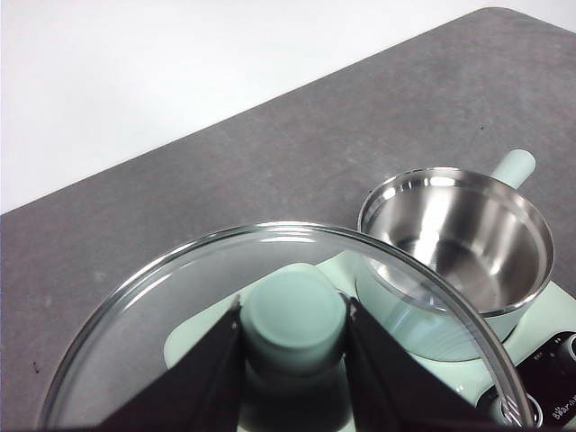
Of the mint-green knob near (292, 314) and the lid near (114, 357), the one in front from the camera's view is the mint-green knob.
